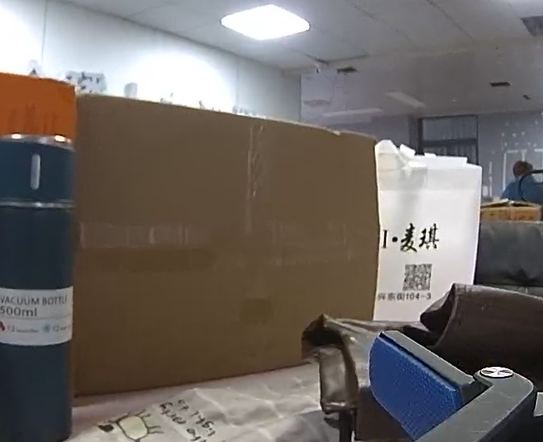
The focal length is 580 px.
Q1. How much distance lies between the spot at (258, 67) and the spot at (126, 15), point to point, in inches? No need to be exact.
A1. About 68 inches.

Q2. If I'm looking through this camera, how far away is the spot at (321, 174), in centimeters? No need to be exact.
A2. I'd estimate 72 centimeters.

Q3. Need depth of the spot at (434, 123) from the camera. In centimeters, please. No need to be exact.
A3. That's 609 centimeters.

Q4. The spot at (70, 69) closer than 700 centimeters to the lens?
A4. yes

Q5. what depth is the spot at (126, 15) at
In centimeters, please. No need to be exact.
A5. Around 469 centimeters.

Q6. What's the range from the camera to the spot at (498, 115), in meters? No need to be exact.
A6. Roughly 5.92 meters.

